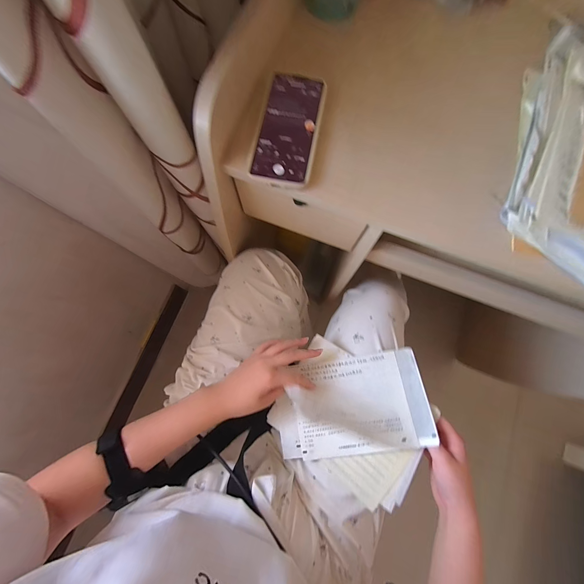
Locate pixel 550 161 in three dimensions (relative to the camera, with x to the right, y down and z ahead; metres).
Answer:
(0.300, -0.151, 0.312)

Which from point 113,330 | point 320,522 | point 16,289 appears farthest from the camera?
point 113,330

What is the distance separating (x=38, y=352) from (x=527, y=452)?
1523 millimetres

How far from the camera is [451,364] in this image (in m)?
1.199

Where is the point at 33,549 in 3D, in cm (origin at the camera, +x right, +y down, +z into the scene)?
(-20.3, 20.2, 21.1)

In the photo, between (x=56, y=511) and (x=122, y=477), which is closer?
(x=56, y=511)

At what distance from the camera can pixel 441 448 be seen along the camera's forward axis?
352 millimetres

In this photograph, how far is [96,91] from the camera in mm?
293

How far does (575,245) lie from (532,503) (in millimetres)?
1150

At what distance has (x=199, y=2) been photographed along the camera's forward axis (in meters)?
0.365

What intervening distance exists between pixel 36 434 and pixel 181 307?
0.522 metres

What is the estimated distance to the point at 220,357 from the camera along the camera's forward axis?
0.430m

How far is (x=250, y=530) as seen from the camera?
0.950ft

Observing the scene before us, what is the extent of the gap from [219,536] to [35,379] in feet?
1.739

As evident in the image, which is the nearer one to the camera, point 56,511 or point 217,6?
point 56,511

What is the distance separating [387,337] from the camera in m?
0.426

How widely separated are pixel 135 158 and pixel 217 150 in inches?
6.13

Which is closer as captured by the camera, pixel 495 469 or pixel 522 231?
pixel 522 231

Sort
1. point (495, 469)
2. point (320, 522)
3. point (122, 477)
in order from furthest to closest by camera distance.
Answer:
point (495, 469)
point (320, 522)
point (122, 477)

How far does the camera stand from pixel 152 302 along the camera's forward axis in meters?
0.840

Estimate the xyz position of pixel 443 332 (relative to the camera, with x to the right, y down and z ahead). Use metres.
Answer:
(0.689, 0.185, 1.222)

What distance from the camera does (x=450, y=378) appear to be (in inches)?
47.46

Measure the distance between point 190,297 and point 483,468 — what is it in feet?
4.426
